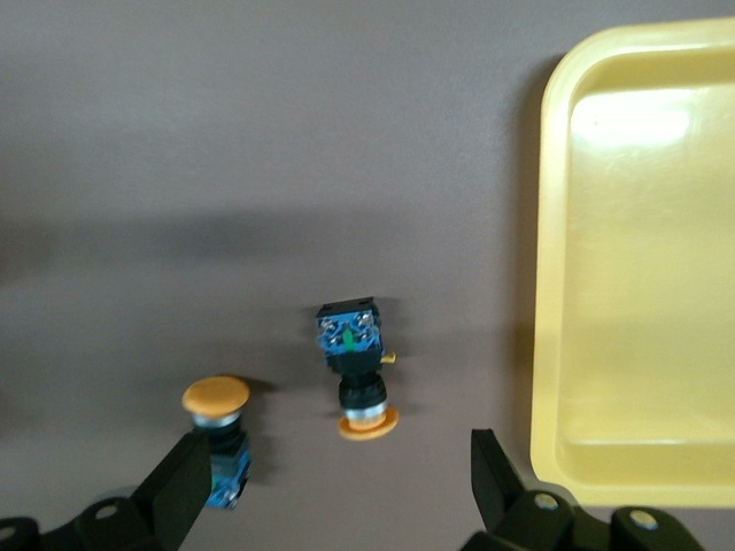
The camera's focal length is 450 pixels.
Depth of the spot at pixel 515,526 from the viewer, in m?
0.095 metres.

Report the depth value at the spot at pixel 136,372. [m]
0.298 metres.

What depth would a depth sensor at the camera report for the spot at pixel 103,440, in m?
0.311 metres.

